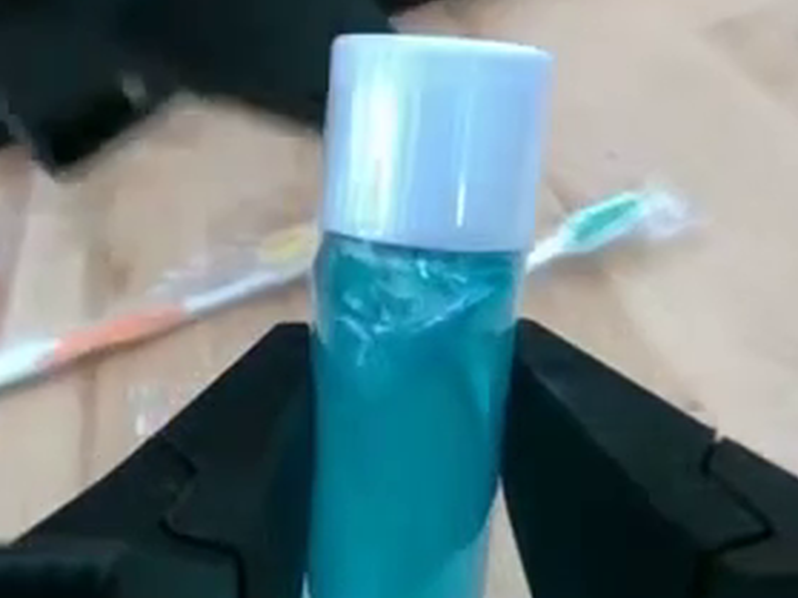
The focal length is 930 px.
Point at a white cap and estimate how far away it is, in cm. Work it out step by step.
Position in the image: (436, 147)
Endpoints: (324, 134), (541, 151)
Size in the image = sqrt((541 - 324)^2 + (151 - 134)^2) = 218 px
True size ≈ 2.2 cm
Depth = focal length * true size / size in the image = 930 * 2.2 / 218 = 9.4 cm
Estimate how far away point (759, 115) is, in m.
0.354
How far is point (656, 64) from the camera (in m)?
0.401
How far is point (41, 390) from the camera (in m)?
0.354
